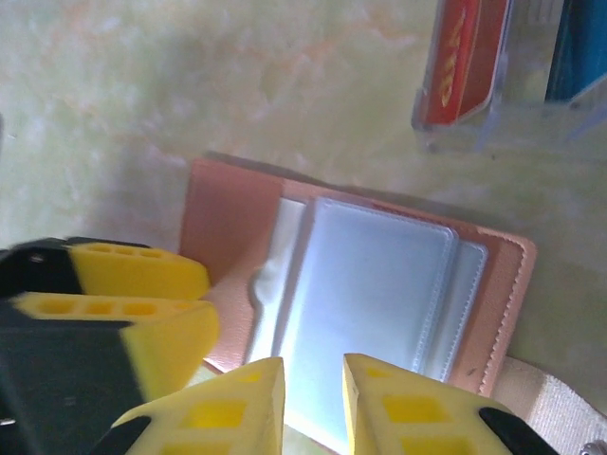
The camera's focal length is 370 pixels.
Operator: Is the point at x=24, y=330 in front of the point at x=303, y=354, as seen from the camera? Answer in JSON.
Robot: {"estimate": true}
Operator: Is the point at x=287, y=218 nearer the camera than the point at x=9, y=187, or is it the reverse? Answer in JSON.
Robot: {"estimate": "point at x=287, y=218"}
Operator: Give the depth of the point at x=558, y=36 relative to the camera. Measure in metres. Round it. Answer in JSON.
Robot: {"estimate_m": 0.12}
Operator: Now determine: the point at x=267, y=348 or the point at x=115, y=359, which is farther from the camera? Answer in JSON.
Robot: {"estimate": "point at x=267, y=348"}
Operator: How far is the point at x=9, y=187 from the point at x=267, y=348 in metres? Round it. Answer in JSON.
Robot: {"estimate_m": 0.29}
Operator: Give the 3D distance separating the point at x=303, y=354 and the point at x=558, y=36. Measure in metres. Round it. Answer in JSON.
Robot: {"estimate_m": 0.15}
